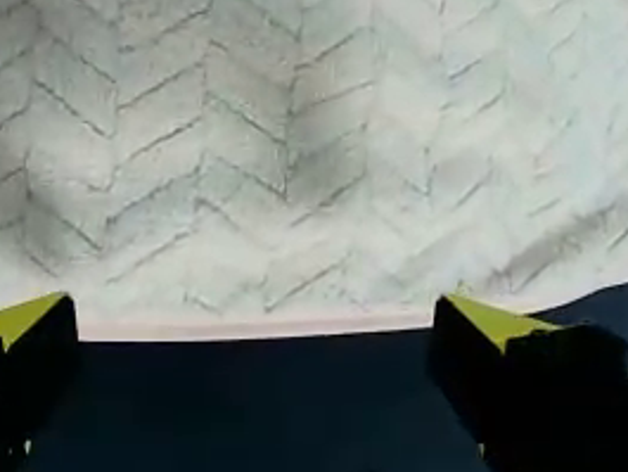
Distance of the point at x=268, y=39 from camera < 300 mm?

Yes.

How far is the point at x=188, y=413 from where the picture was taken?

6.8 in.

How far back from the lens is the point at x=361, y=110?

6.2 in.

